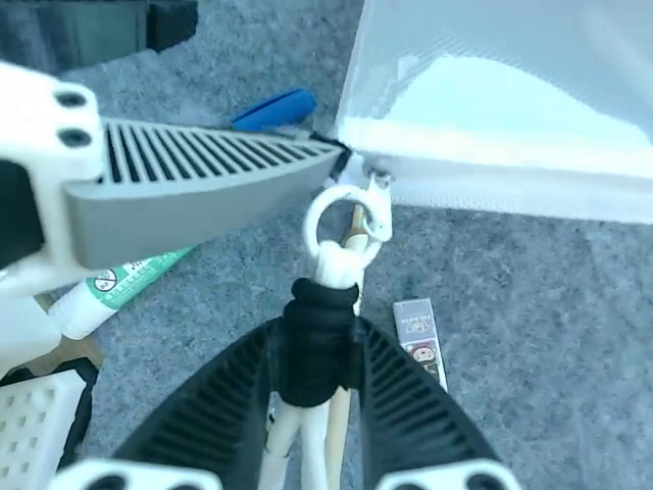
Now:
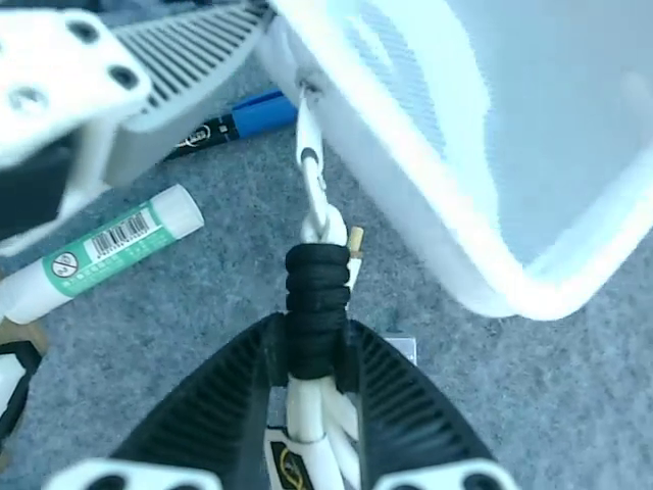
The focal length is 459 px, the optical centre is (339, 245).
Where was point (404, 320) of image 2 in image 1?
[417, 285]
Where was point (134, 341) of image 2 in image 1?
[176, 343]
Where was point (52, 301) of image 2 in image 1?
[100, 316]
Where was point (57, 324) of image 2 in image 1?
[108, 337]
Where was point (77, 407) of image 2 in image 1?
[136, 410]
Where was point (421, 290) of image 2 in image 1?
[429, 254]
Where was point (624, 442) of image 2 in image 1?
out of view
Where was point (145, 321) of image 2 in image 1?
[183, 323]
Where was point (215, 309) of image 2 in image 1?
[243, 302]
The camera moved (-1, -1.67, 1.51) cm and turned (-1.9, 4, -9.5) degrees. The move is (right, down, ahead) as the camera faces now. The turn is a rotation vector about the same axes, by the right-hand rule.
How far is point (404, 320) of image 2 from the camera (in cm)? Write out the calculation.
Match in image 1: (417, 285)
Lens distortion: small
Corrected for the turn = (417, 285) rotated by (1.9, -4, 9.5) degrees = (378, 279)
Shift in y = 279 - 320 = -41 px
Pixels from centre = 279 - 245 = 34 px
Depth = (focal length × move down - pixels from centre × move ahead) / shift = (459 × (-1.67) - 34 × 1.51) / (-41) = (-766.53 - 51.34) / (-41) = -817.87 / (-41) = 19.9 cm
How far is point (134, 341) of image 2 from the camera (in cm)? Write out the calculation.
Match in image 1: (176, 343)
Lens distortion: small
Corrected for the turn = (176, 343) rotated by (1.9, -4, 9.5) degrees = (127, 298)
Shift in y = 298 - 341 = -43 px
Pixels from centre = 298 - 245 = 53 px
Depth = (focal length × move down - pixels from centre × move ahead) / shift = (459 × (-1.67) - 53 × 1.51) / (-43) = (-766.53 - 80.03) / (-43) = -846.56 / (-43) = 19.7 cm
